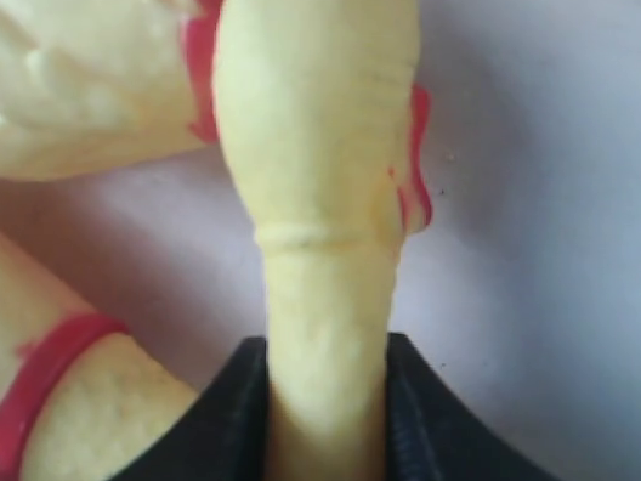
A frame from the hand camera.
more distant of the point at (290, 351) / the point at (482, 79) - The point at (482, 79)
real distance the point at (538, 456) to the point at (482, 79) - 89 millimetres
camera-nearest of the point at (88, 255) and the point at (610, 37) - The point at (610, 37)
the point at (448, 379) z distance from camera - 148 millimetres
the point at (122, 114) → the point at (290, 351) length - 56 millimetres
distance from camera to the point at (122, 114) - 113 millimetres
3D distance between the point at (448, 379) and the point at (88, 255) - 110 millimetres
